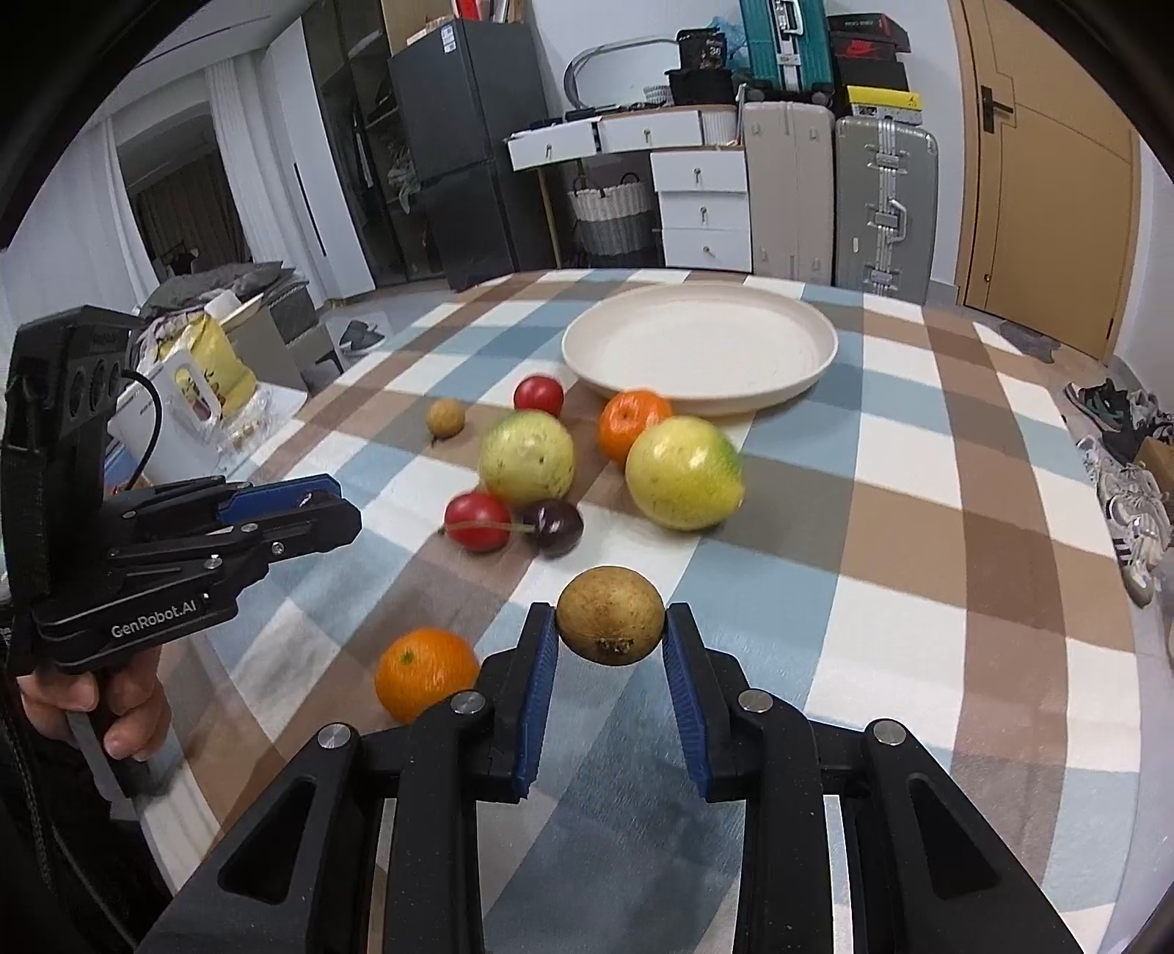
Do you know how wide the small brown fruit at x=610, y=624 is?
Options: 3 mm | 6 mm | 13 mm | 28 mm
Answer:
28 mm
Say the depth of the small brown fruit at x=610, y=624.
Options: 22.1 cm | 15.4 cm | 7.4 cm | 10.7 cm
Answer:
10.7 cm
